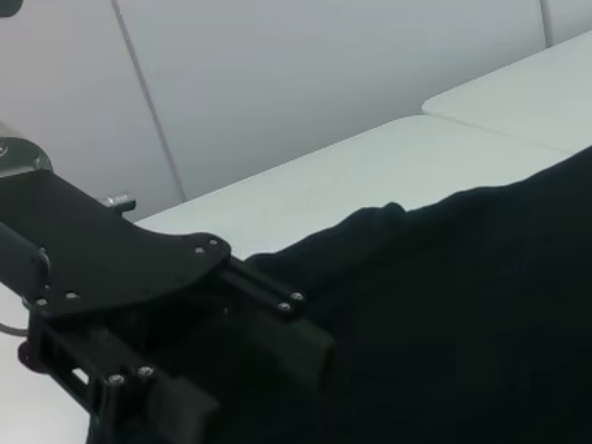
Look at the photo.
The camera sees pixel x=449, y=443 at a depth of forty centimetres.
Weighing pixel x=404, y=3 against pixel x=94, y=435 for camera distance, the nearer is pixel x=94, y=435.
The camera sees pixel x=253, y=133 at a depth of eighty-eight centimetres.
